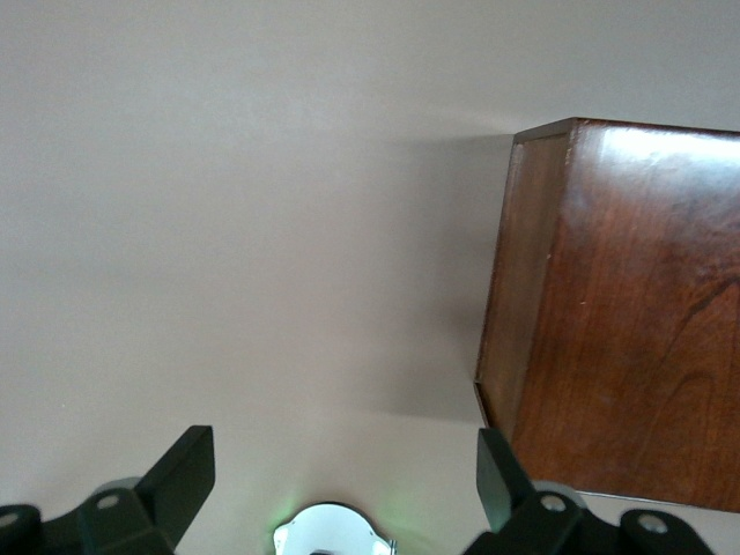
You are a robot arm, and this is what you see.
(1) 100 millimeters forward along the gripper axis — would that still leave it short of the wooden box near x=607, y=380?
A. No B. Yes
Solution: B
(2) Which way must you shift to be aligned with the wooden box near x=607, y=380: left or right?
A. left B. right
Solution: B
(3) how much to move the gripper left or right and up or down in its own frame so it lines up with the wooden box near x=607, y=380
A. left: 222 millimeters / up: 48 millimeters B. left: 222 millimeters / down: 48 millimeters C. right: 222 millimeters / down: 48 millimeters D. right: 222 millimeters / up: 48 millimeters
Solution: C
